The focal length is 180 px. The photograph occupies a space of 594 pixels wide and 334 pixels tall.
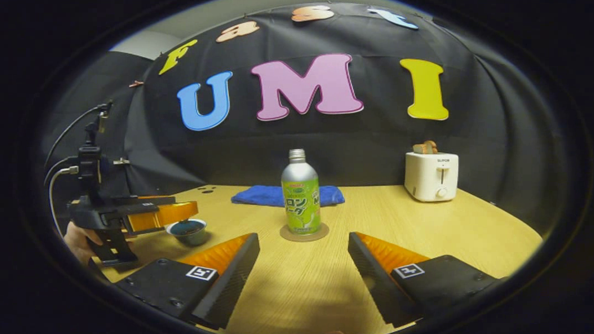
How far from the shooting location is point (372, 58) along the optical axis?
18.29 inches

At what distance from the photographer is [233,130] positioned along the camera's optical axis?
664 mm

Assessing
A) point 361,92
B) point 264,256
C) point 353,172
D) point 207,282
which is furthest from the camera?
point 353,172

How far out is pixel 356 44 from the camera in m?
0.462

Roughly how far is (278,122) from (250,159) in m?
0.207

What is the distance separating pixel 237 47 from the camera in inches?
21.60

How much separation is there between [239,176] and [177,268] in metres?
0.706

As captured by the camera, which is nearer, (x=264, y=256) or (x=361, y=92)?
(x=264, y=256)

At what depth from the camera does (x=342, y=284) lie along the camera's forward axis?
0.574ft

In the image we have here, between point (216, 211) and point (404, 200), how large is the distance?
571mm

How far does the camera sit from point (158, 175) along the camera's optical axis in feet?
2.116

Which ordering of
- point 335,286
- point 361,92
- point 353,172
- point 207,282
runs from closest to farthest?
point 207,282 < point 335,286 < point 361,92 < point 353,172

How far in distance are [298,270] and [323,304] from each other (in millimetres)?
81

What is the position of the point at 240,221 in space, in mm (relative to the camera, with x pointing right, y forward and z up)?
(-145, 413, -158)

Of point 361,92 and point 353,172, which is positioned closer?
point 361,92

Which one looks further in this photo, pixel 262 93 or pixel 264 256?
pixel 262 93

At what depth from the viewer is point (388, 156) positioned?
579mm

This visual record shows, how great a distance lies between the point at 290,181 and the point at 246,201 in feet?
0.995

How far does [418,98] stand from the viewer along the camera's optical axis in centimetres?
46.5

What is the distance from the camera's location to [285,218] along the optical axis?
42.5 centimetres

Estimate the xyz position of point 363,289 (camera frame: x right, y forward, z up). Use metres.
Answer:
(0.084, 0.160, -0.178)

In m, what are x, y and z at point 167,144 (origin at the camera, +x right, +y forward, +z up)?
(-0.578, 0.622, 0.118)

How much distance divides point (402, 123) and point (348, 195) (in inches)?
13.77
